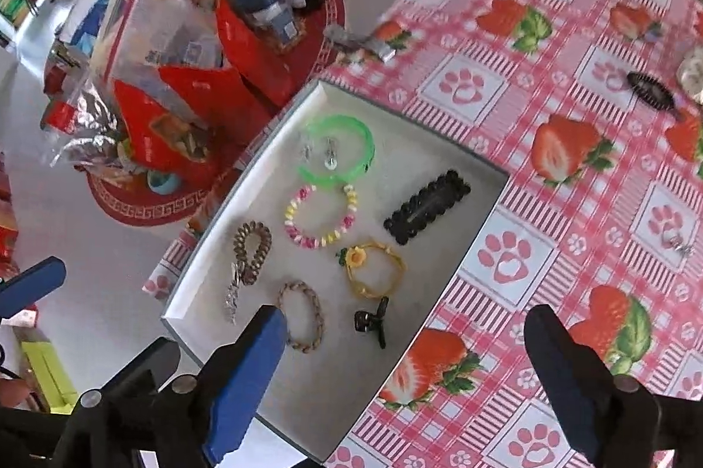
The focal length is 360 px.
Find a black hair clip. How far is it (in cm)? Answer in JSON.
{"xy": [443, 190], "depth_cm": 31.6}
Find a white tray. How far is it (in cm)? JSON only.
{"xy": [320, 391], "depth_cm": 28.6}
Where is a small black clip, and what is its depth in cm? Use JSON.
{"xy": [366, 319], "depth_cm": 29.0}
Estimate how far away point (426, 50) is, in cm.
37.6
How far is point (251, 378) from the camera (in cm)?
8.7
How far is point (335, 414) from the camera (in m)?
0.28
